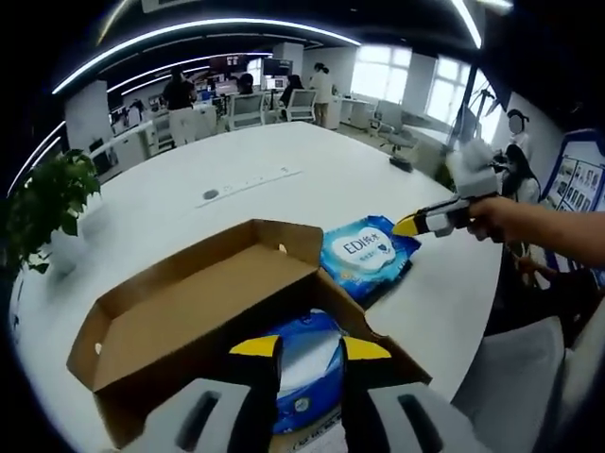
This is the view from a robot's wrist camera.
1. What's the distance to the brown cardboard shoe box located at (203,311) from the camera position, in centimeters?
About 16.2 cm
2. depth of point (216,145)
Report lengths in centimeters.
About 66.8 cm
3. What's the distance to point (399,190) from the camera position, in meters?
About 0.512 m
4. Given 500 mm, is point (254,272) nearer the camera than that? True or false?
True
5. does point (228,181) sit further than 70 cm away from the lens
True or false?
False
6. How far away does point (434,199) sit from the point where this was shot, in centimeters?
About 51.0 cm
